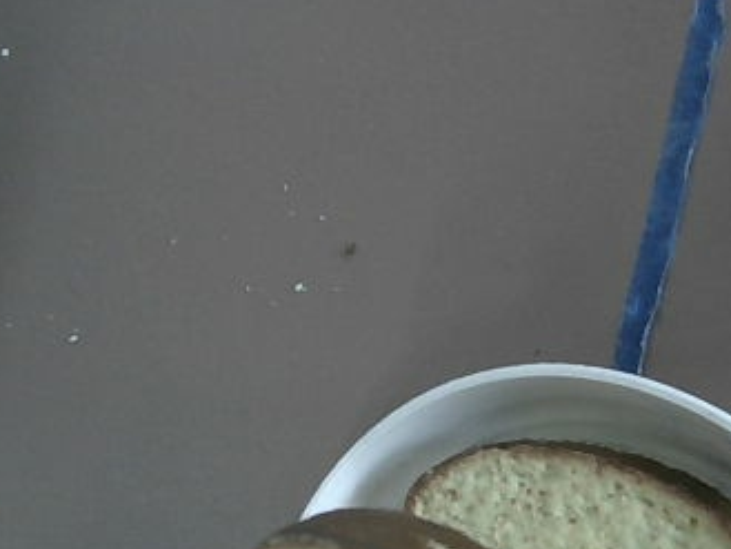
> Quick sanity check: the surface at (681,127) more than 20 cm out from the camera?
yes
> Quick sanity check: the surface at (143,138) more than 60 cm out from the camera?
no
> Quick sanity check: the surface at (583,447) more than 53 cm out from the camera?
no
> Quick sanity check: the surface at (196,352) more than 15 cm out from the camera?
yes
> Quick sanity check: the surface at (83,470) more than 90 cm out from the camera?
no
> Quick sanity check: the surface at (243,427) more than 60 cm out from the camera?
no
